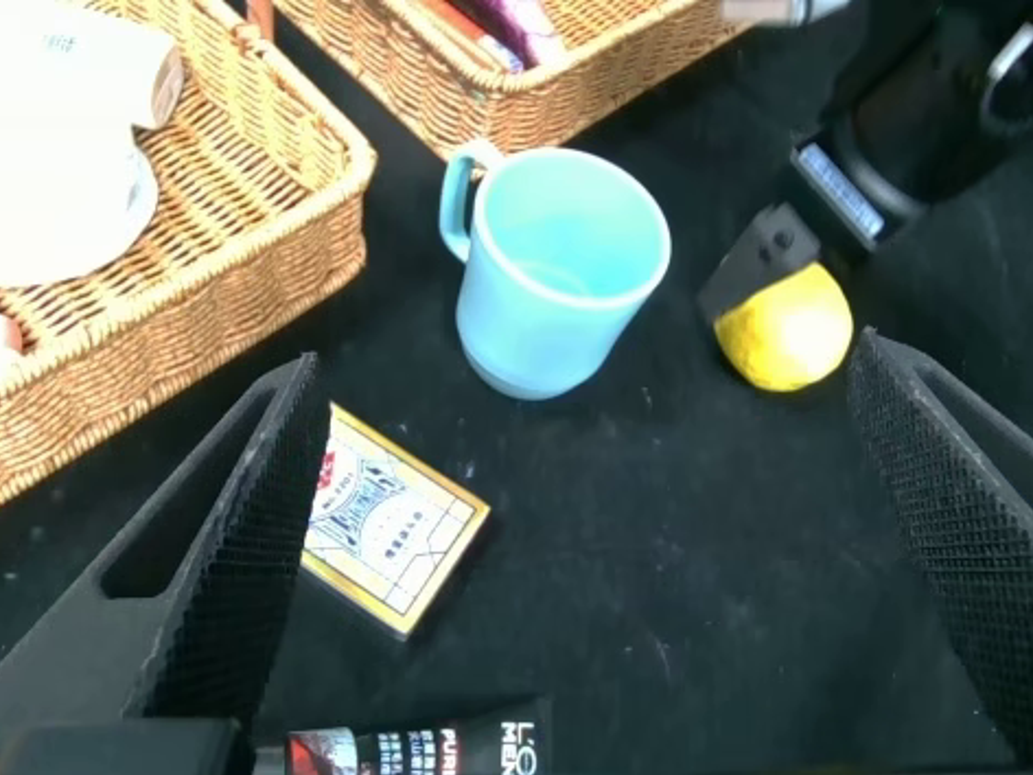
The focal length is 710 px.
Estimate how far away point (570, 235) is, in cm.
32.5
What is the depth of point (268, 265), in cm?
28.8
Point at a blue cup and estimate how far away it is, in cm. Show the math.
Position in the image: (561, 250)
Edge pixels: (554, 149), (554, 395)
Size in the image = 395 - 149 = 246 px
True size ≈ 10.8 cm
Distance = focal length · true size / size in the image = 710 · 10.8 / 246 = 31.2 cm
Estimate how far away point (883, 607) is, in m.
0.330
